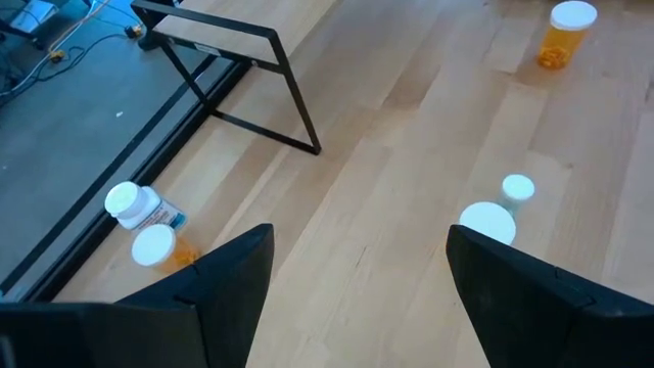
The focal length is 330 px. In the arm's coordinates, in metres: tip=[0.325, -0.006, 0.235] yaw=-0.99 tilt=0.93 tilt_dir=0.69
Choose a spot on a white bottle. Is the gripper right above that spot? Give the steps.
White bottle: pixel (135, 204)
Going straight down, the gripper lands at: (379, 347)
Error right in the picture ≈ -0.251 m
Error up in the picture ≈ 0.136 m
Picture right, in the arm's axes = (cos(yaw), sin(yaw)) = (cos(-0.99), sin(-0.99)) = (0.549, -0.836)
Picture up, in the arm's axes = (-sin(yaw), cos(yaw)) = (0.836, 0.549)
Move = error right × picture right + error up × picture up = -0.251 × (0.549, -0.836) + 0.136 × (0.836, 0.549) = (-0.024, 0.284) m
Target = tip + move = (0.325, -0.006) + (-0.024, 0.284) = (0.301, 0.278) m
Length of the move = √((-0.024)² + 0.284²) = 0.285 m
Lined up (within 0.02 m)? 0.285 ≥ 0.02, so no
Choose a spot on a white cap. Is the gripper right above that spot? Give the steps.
White cap: pixel (573, 16)
Going straight down, the gripper lands at: (379, 347)
Error right in the picture ≈ 0.253 m
Error up in the picture ≈ 0.327 m
Picture right, in the arm's axes = (cos(yaw), sin(yaw)) = (cos(-0.99), sin(-0.99)) = (0.549, -0.836)
Picture up, in the arm's axes = (-sin(yaw), cos(yaw)) = (0.836, 0.549)
Move = error right × picture right + error up × picture up = 0.253 × (0.549, -0.836) + 0.327 × (0.836, 0.549) = (0.412, -0.032) m
Target = tip + move = (0.325, -0.006) + (0.412, -0.032) = (0.737, -0.038) m
Length of the move = √(0.412² + (-0.032)²) = 0.413 m
Lined up (within 0.02 m)? 0.413 ≥ 0.02, so no
